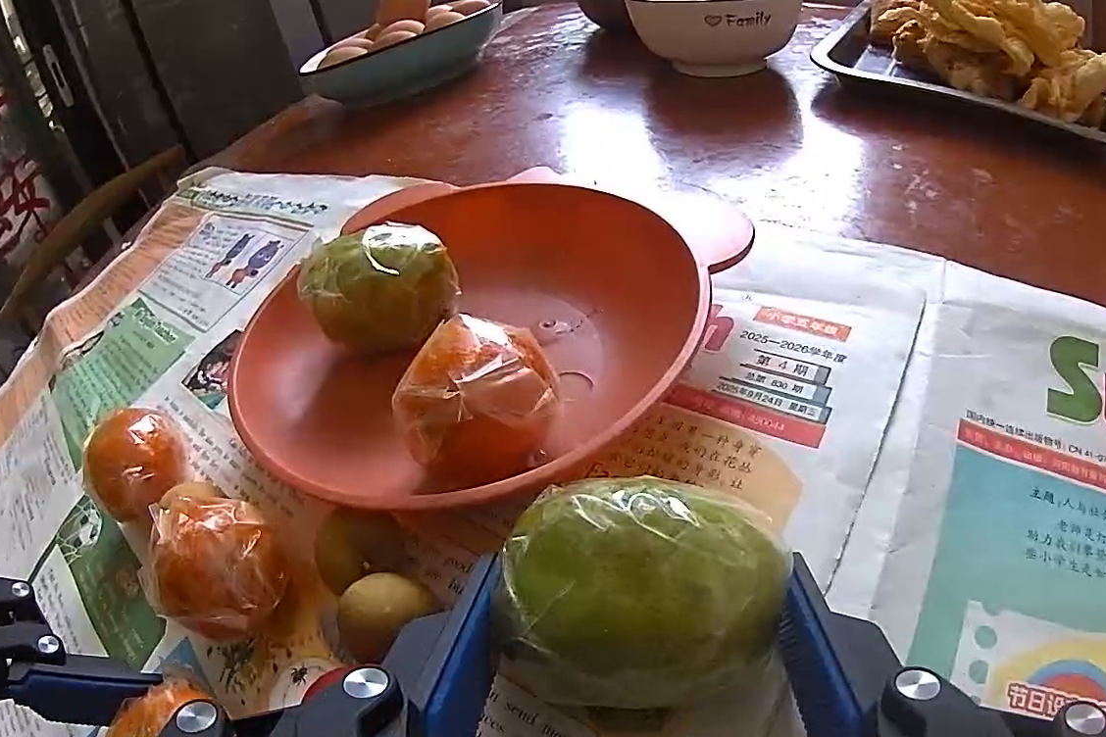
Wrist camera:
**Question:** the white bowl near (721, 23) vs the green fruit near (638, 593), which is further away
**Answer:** white bowl

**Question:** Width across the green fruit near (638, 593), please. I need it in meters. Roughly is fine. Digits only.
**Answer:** 0.05

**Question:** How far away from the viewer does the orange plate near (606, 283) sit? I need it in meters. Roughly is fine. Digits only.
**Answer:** 0.19

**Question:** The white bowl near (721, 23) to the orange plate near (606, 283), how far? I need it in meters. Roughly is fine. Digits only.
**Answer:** 0.21

